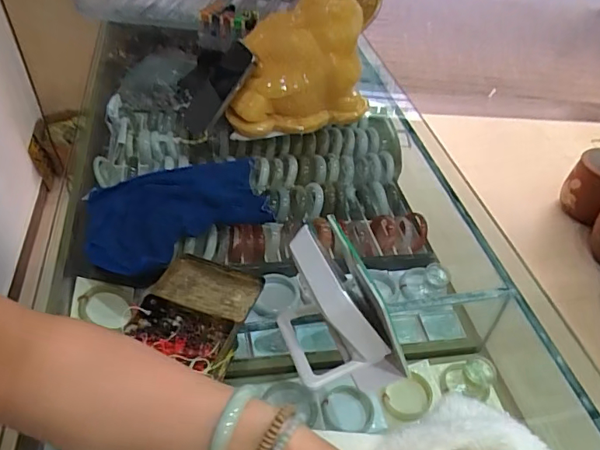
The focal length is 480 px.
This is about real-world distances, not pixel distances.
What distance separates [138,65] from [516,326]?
0.89m

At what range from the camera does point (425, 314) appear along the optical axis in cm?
70.0

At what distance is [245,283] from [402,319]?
0.25m

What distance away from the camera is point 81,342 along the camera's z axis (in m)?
0.34

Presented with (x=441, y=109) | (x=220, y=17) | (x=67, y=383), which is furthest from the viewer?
(x=441, y=109)

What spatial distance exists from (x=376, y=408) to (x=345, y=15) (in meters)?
0.56

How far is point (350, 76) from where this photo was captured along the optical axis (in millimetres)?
780

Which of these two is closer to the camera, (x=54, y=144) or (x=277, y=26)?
(x=277, y=26)

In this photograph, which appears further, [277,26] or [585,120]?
[585,120]

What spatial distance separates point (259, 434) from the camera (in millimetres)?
321

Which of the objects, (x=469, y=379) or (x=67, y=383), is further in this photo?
(x=469, y=379)

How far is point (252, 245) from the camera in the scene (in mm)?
711

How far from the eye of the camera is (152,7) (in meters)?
1.25

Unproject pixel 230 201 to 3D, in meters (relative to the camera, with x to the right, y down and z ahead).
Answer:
(-0.095, -0.032, 0.658)

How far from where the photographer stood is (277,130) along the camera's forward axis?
2.640 feet

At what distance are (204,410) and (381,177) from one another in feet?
2.08

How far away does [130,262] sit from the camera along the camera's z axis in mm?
583

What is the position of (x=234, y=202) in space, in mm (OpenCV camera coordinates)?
(-90, -31, 659)

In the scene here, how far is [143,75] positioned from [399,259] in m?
0.68

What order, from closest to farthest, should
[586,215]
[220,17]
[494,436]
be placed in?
[494,436], [220,17], [586,215]

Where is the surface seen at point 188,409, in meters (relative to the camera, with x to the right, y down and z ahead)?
(-0.078, 0.128, 0.333)

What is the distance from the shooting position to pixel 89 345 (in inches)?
13.35

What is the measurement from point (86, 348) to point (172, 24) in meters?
0.96
